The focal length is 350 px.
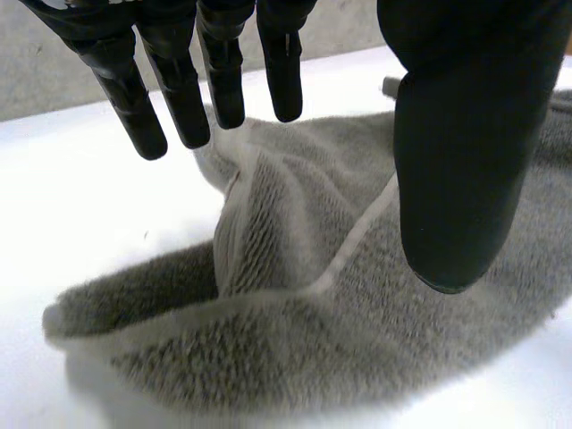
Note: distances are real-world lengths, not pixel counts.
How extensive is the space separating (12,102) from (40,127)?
10.1 centimetres

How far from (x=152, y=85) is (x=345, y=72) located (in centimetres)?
38.2

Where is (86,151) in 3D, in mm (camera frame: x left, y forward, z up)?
(258, 449, 85)

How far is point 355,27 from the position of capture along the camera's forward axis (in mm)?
839

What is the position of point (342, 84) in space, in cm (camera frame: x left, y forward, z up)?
(-10.2, 63.6, 24.2)

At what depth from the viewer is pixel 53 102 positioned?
621 millimetres

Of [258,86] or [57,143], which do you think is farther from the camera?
[258,86]

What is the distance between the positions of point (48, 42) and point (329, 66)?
520 millimetres

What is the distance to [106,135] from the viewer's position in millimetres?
497

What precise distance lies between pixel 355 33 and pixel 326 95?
36.6cm

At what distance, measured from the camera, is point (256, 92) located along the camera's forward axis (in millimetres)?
645

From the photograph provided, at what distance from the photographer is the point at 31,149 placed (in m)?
0.473

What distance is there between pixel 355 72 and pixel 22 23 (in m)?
0.575

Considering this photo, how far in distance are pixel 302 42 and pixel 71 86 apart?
48.2cm

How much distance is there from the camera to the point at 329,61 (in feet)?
2.623

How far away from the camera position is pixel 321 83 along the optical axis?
65.2 cm

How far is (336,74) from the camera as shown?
694mm

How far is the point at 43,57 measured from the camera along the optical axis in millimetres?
587

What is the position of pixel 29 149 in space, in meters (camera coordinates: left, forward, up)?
(0.352, 0.474, 0.093)
